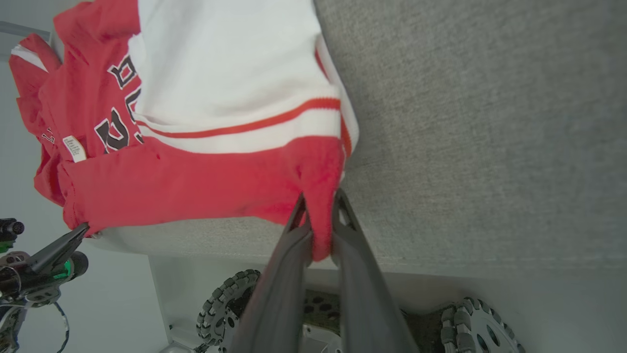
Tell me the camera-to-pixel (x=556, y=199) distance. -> 0.073 m
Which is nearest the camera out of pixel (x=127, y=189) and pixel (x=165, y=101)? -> Pixel (x=165, y=101)
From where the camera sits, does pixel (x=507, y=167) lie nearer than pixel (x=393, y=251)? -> Yep
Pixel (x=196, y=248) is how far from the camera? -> 0.228 m
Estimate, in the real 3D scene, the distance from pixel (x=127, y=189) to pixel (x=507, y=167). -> 0.286 m
